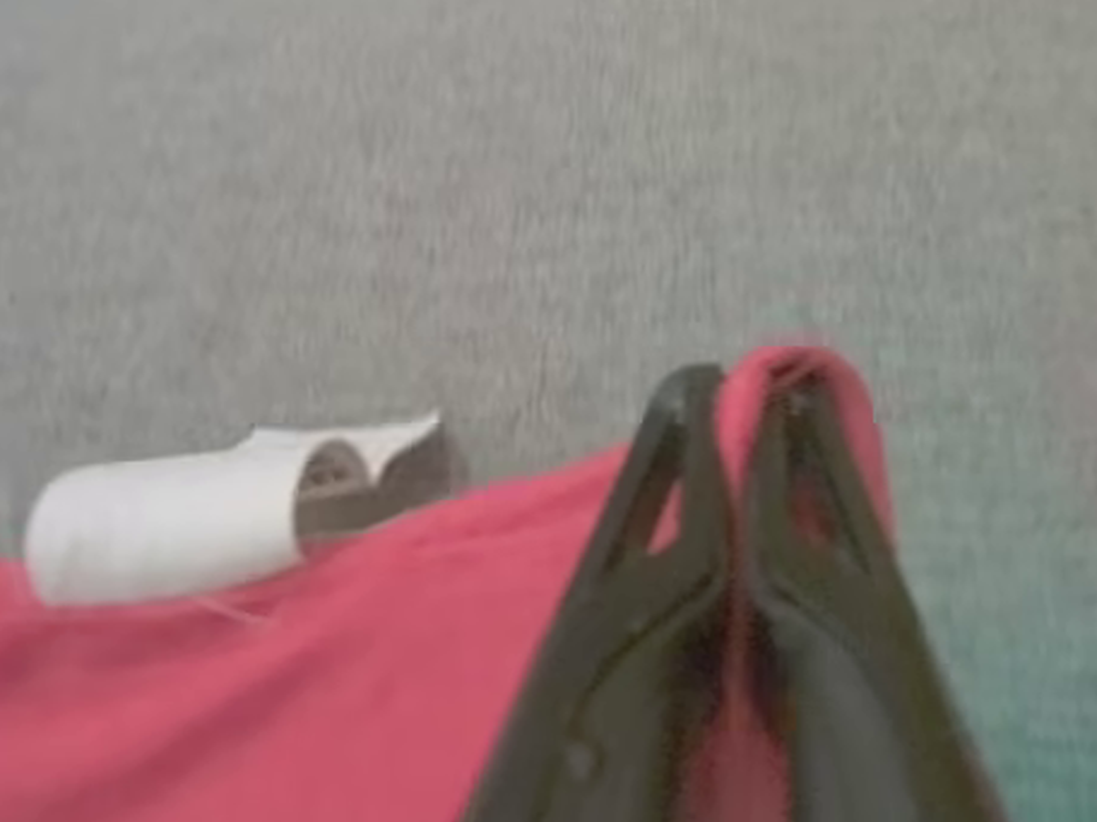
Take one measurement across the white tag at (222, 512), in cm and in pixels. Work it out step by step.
True span ≈ 4.5 cm
Opposite edges: (24, 556), (384, 477)
Span in pixels = sqrt((384 - 24)^2 + (556 - 477)^2) = 369 px
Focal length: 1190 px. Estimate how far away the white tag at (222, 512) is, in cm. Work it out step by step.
Depth = focal length * true span / span in pixels = 1190 * 4.5 / 369 = 14.5 cm
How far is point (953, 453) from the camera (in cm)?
15.0
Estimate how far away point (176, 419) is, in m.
0.161
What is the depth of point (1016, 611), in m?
0.138
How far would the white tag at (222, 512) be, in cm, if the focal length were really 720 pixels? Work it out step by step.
Depth = focal length * true span / span in pixels = 720 * 4.5 / 369 = 8.8 cm
